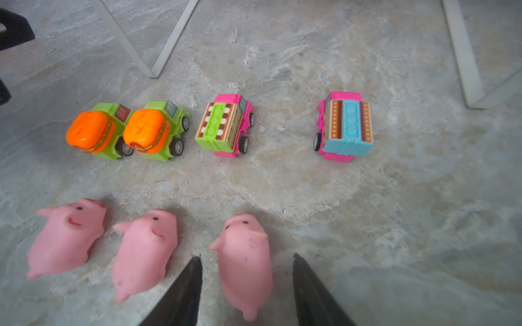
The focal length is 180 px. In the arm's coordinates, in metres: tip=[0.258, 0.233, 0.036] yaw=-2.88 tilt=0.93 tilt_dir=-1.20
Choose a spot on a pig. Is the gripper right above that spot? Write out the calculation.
Pig: pixel (242, 281)
Where the gripper would land: (245, 266)
Offset right in the picture ≈ -0.002 m
Offset up in the picture ≈ -0.006 m
Picture right, in the arm's axes = (cos(yaw), sin(yaw)) = (cos(-2.88), sin(-2.88)) = (-0.966, -0.259)
Picture up, in the arm's axes = (-sin(yaw), cos(yaw)) = (0.259, -0.966)
Move = offset right * picture right + offset up * picture up = -0.002 * (-0.966, -0.259) + (-0.006) * (0.259, -0.966) = (0.000, 0.006) m
Target = tip + move = (0.258, 0.233) + (0.000, 0.006) = (0.258, 0.239) m
Distance to move = sqrt(0.000^2 + 0.006^2) = 0.006 m
Lined up (within 0.02 m)? 0.006 < 0.02, so yes
